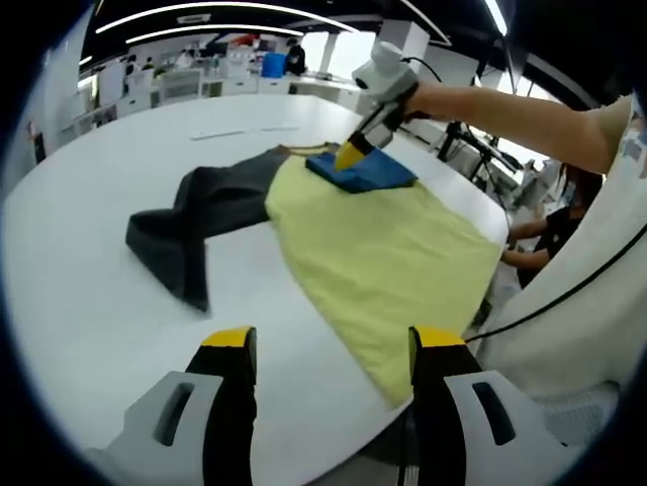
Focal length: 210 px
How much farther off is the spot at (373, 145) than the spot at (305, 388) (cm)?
13.7 cm

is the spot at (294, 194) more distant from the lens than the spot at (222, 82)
no

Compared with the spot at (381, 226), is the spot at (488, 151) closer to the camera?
no

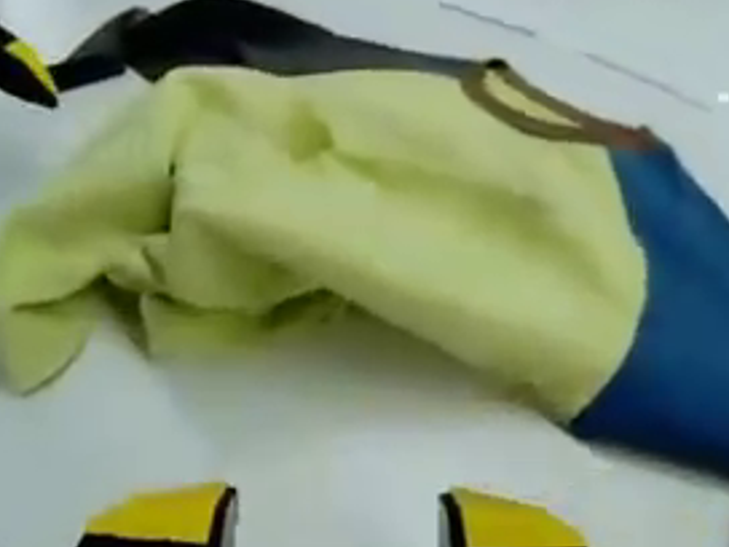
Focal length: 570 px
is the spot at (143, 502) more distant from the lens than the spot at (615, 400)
no

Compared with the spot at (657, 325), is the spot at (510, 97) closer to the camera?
no

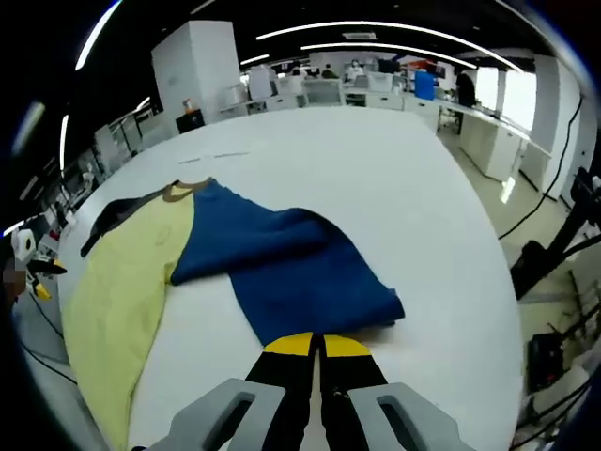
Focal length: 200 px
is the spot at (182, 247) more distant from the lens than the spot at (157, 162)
no

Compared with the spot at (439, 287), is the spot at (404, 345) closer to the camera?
yes

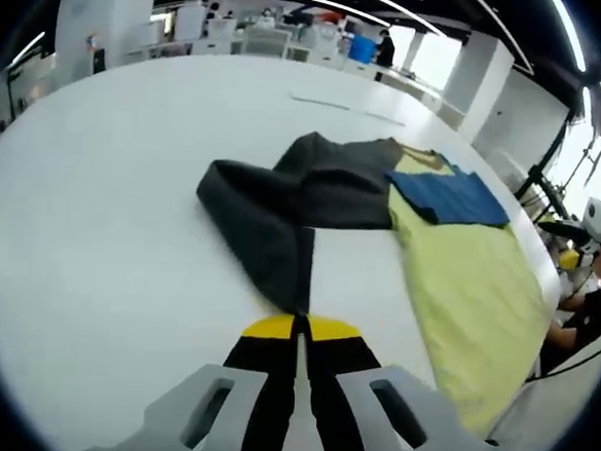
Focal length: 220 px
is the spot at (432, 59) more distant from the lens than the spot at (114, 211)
yes

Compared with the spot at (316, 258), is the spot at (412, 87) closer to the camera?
no

